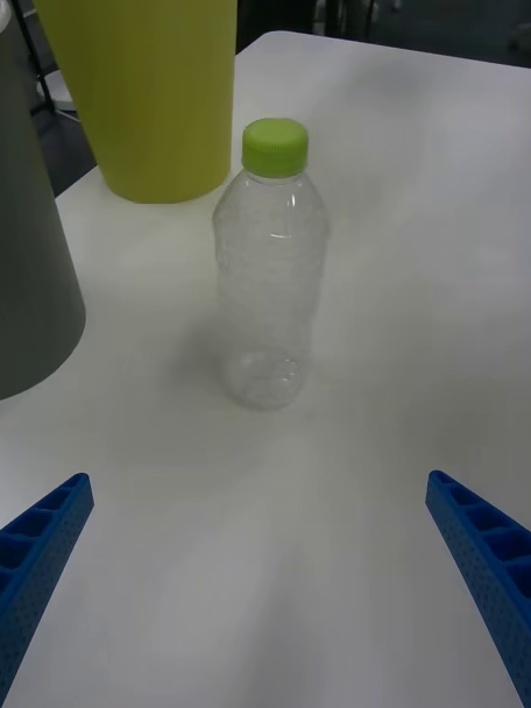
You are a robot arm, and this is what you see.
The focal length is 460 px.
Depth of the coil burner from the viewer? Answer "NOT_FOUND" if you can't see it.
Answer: NOT_FOUND
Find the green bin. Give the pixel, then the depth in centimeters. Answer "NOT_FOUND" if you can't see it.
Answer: <148, 84>, 41.5 centimeters
